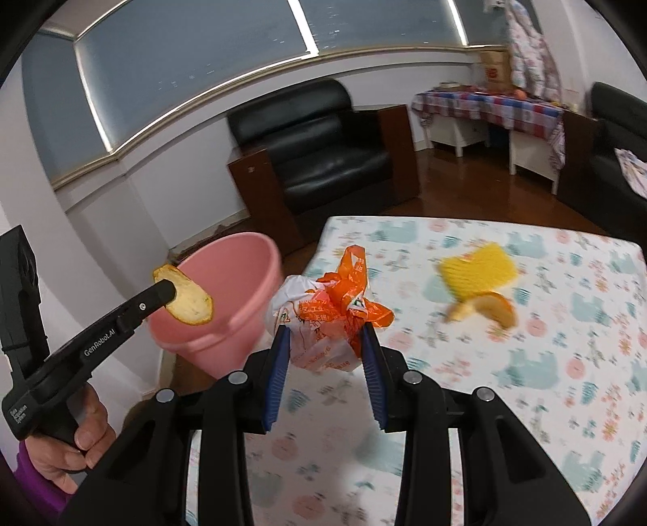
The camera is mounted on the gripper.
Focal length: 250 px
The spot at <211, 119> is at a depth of 134.1 centimeters.
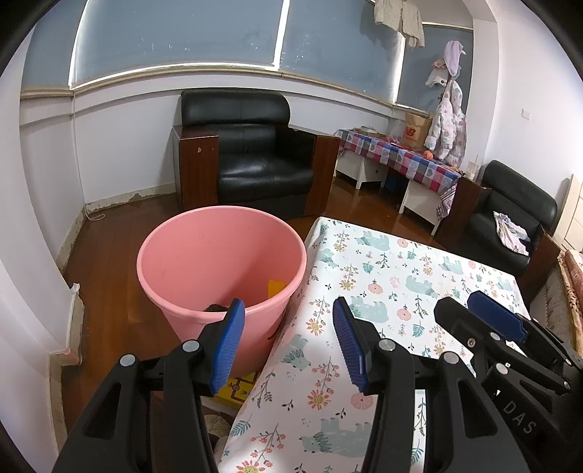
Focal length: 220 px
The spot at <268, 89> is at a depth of 143.4 centimeters.
